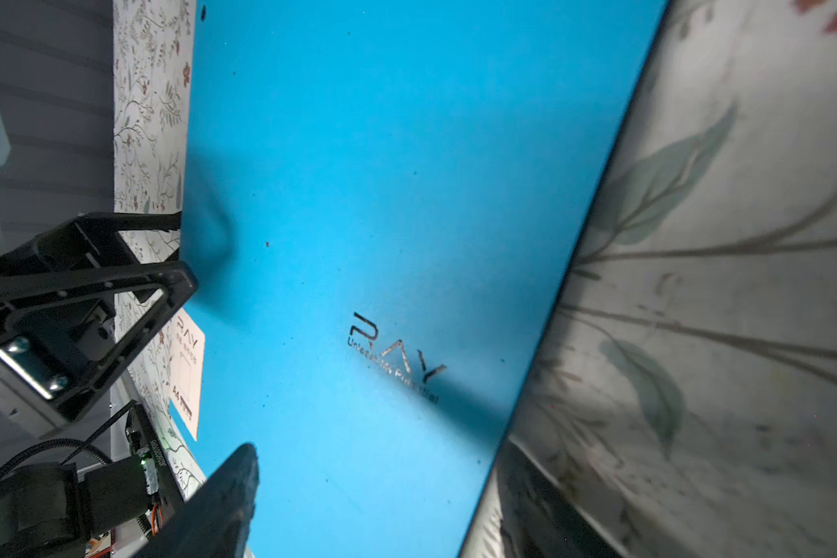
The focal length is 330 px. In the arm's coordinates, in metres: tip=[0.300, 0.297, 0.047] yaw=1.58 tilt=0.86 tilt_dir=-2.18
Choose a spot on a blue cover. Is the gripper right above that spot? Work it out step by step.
Blue cover: pixel (402, 132)
Where the gripper would land: (422, 432)
Gap right in the image ≈ -0.003 m
Gap up in the image ≈ 0.094 m
Image right, in the arm's axes = (cos(yaw), sin(yaw)) = (cos(1.58), sin(1.58)) = (-0.009, 1.000)
Image up, in the arm's axes = (-sin(yaw), cos(yaw)) = (-1.000, -0.009)
Move = gap right × image right + gap up × image up = -0.003 × (-0.009, 1.000) + 0.094 × (-1.000, -0.009) = (-0.094, -0.004) m
Goal = tip + move = (0.300, 0.297) + (-0.094, -0.004) = (0.206, 0.293) m
Length of the move = √((-0.094)² + (-0.004)²) = 0.094 m
Lined up (within 0.02 m)? 0.094 ≥ 0.02, so no
